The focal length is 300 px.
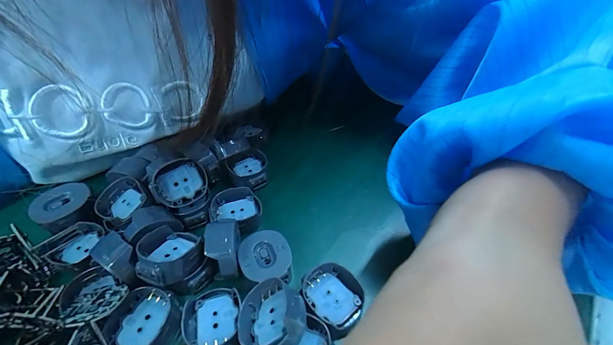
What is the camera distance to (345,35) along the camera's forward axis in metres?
0.205

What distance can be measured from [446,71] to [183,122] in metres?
0.158

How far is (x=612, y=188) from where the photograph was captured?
0.285 feet

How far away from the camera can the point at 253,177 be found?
0.188 metres

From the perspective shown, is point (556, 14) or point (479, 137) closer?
point (479, 137)

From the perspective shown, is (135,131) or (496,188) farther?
(135,131)

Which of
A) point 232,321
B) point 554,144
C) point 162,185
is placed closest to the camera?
point 554,144

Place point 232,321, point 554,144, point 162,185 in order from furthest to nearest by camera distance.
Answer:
1. point 162,185
2. point 232,321
3. point 554,144

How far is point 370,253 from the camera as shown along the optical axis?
0.160 meters

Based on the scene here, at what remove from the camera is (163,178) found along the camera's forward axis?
16.5 cm

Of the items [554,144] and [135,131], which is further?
[135,131]

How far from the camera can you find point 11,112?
5.91 inches

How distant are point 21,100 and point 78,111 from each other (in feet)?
0.075

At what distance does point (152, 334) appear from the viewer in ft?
0.421

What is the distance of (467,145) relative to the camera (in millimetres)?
100

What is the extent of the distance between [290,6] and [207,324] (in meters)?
0.165

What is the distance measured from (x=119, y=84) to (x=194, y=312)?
4.90 inches

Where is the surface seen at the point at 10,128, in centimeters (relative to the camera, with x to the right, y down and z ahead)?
(-15.4, -2.3, 15.7)

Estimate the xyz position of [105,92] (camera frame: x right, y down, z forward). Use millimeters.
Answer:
(-109, -43, 163)

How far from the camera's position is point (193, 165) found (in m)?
0.170

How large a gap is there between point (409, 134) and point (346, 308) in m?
0.081

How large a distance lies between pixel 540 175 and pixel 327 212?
0.367 ft

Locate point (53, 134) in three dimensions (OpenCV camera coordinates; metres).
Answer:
(-0.136, -0.020, 0.163)
